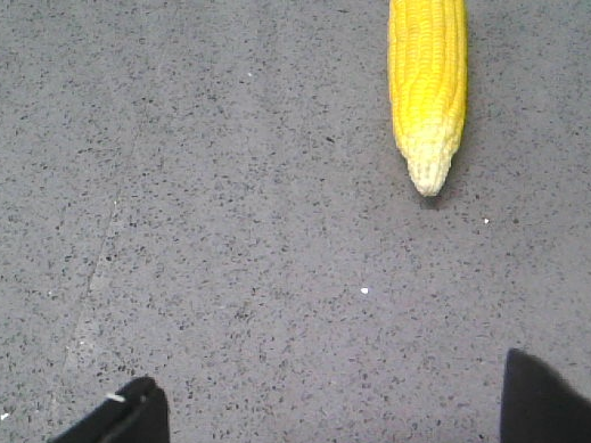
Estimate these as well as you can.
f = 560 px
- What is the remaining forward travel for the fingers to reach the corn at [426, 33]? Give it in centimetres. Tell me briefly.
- Something like 27.9 cm.
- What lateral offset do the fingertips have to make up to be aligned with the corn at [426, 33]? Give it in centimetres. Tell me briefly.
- Approximately 5.6 cm to the right.
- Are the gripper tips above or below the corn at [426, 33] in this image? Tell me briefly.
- The gripper tips appear below the corn at [426, 33] in the image.
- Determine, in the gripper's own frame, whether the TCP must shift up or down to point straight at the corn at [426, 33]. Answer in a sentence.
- It's up in the gripper's frame.
